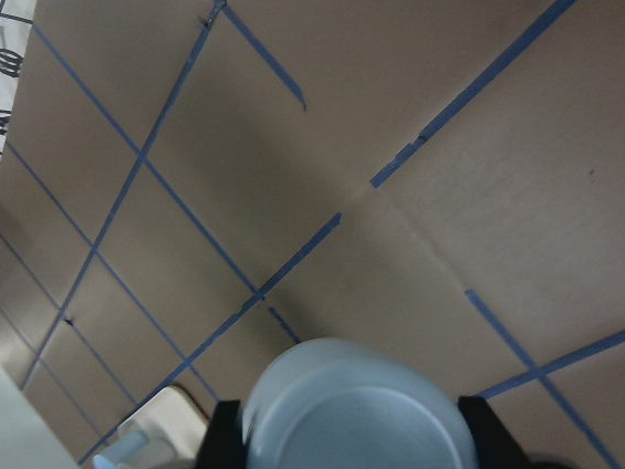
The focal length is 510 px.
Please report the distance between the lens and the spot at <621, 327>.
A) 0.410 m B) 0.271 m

A

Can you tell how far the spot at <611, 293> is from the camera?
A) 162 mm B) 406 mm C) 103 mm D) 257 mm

B

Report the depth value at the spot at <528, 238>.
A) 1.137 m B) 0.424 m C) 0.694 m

B

